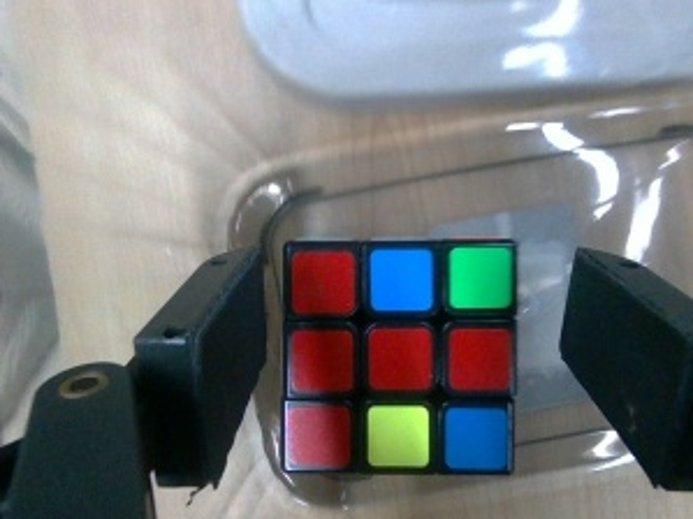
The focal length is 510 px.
* **pixel (x=552, y=432) depth (from camera):** 0.18 metres
* **pixel (x=425, y=376) depth value:** 0.11 metres
* **pixel (x=432, y=404) distance from lens:** 0.10 metres
* **pixel (x=168, y=10) observed depth:** 0.18 metres
